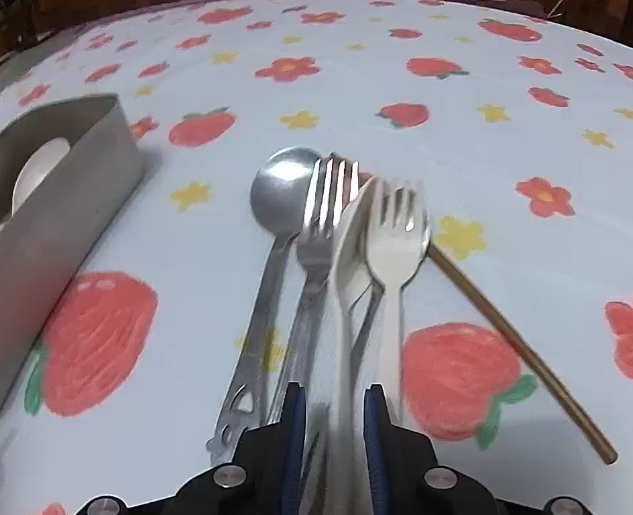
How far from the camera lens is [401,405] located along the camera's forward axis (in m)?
0.139

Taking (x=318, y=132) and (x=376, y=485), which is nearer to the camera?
(x=376, y=485)

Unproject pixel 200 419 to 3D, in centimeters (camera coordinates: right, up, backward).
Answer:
(-4.4, -6.0, -14.2)

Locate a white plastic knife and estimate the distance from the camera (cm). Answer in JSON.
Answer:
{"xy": [347, 313], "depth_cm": 16.2}

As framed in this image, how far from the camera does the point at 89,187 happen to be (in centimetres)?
20.0

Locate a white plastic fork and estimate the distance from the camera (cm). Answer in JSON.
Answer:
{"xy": [394, 253], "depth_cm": 17.5}

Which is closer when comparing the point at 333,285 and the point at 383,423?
the point at 383,423

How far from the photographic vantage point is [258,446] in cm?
8.8

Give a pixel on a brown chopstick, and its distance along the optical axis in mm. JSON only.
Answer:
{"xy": [525, 353], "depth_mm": 144}

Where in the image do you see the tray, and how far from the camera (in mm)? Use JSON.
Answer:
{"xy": [22, 246], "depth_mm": 160}

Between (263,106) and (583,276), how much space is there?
24.1 cm

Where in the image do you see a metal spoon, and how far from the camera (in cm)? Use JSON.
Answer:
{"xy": [280, 219], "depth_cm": 20.0}

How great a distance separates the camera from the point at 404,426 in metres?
0.134

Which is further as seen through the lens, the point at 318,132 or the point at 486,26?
the point at 486,26

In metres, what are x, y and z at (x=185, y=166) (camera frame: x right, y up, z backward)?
(-0.084, 0.059, -0.252)

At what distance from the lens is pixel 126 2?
1269mm

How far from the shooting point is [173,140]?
0.908ft

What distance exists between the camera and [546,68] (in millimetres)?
330

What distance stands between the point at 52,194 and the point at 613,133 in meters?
0.375

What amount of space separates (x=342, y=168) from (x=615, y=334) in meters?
0.153

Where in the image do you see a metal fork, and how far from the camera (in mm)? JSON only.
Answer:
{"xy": [320, 240], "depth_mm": 188}

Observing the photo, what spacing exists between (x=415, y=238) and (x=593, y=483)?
4.95 inches

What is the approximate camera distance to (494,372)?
143mm
